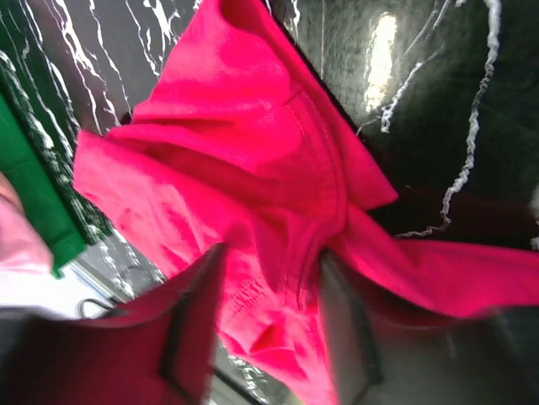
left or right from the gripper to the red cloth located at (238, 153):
left
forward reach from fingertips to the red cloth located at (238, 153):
3.1 centimetres
